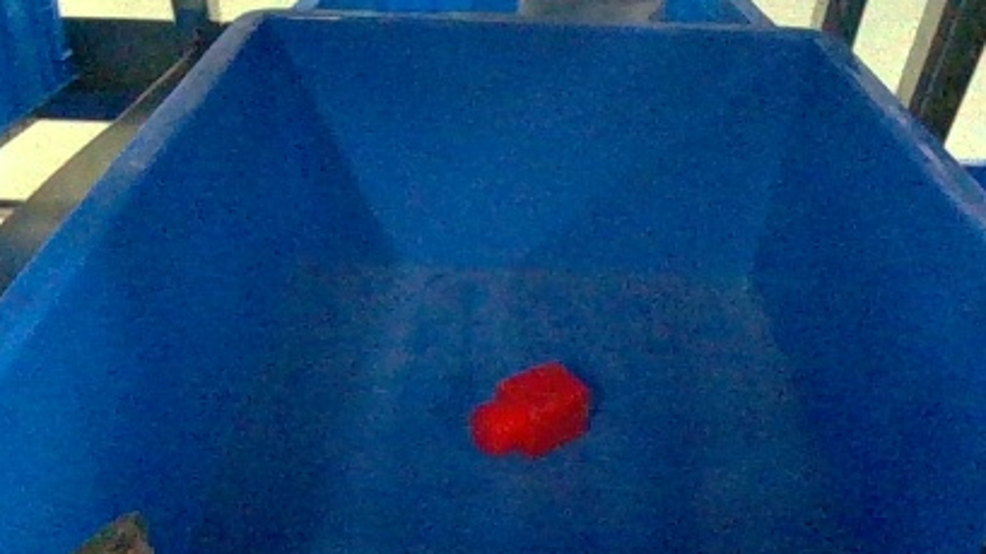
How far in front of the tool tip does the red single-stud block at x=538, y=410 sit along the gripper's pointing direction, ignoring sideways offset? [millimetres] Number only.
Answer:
331
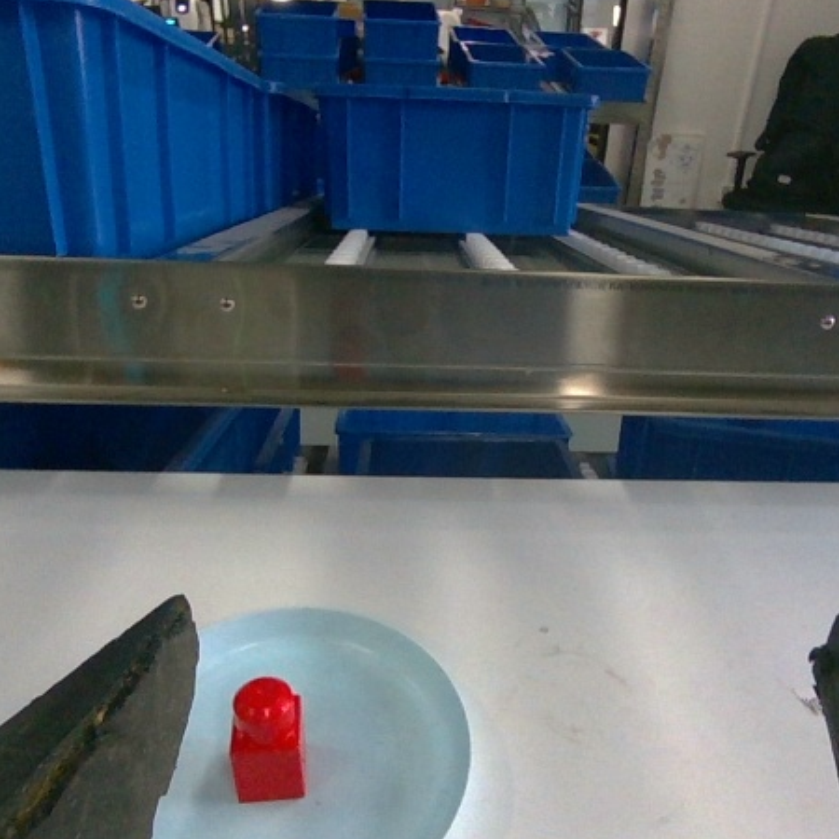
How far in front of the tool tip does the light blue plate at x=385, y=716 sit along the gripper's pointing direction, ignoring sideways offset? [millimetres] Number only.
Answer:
194
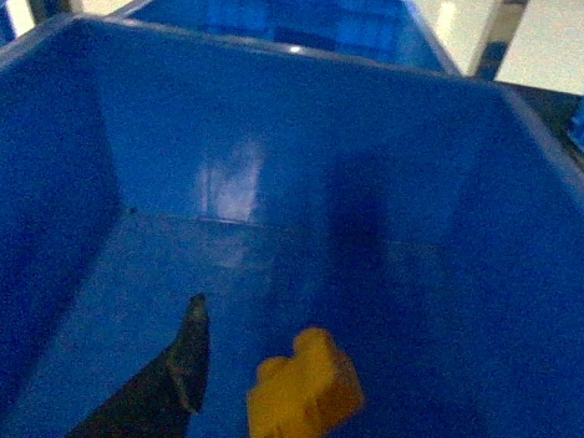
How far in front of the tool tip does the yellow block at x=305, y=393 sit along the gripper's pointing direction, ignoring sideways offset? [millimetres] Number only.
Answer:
117
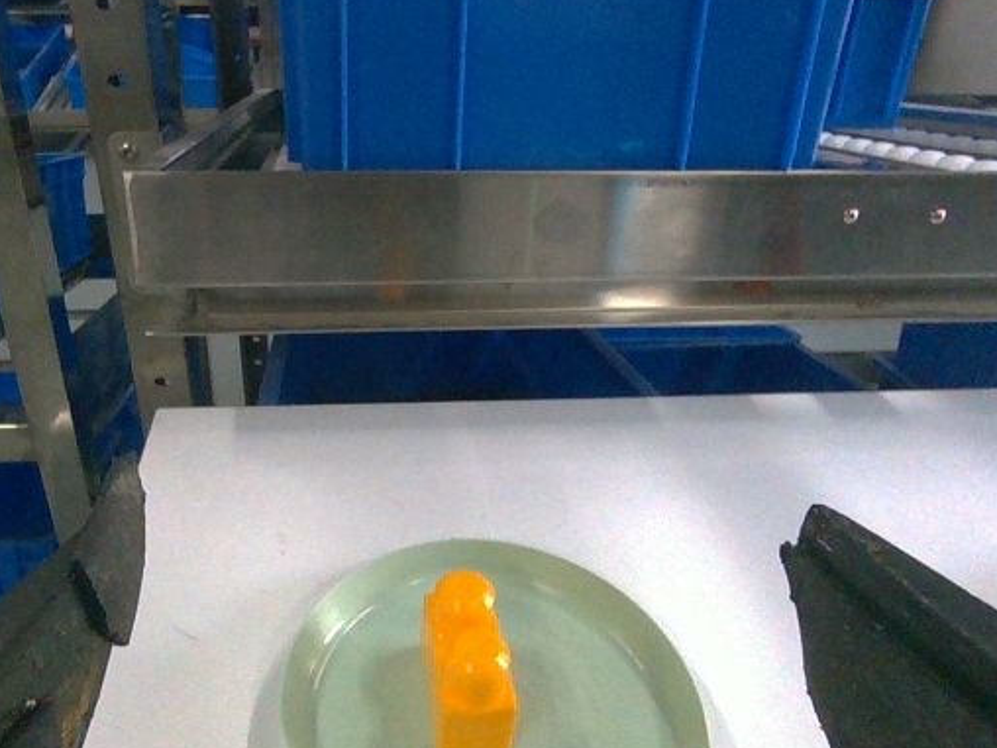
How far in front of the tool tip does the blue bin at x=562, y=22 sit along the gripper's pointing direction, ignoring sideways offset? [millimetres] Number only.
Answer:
398
